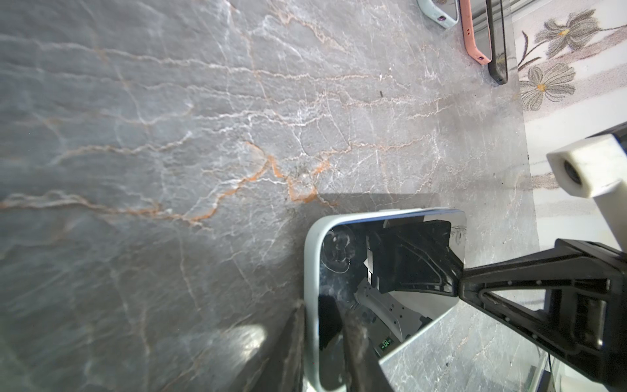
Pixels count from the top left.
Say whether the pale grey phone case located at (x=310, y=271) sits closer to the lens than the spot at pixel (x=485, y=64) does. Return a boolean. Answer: True
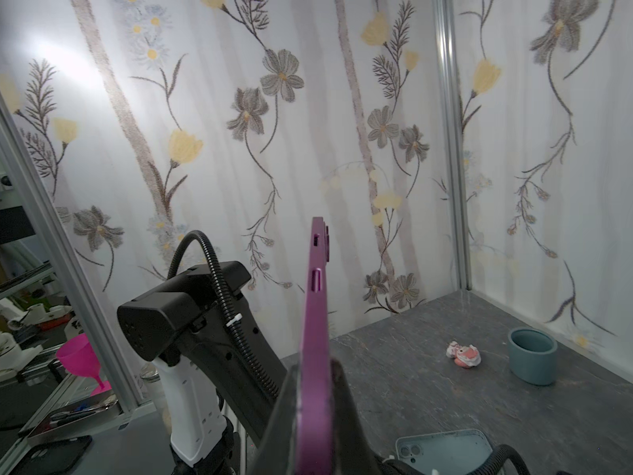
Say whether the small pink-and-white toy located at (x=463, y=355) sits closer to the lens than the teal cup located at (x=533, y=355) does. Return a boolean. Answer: False
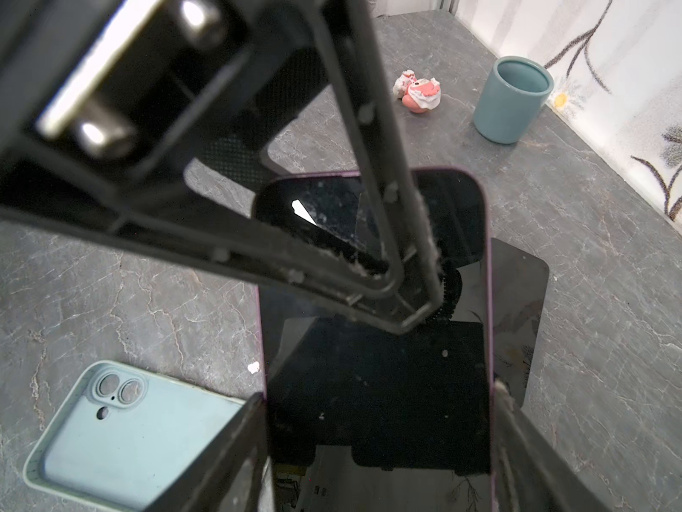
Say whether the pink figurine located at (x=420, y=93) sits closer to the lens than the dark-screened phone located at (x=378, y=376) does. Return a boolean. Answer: False
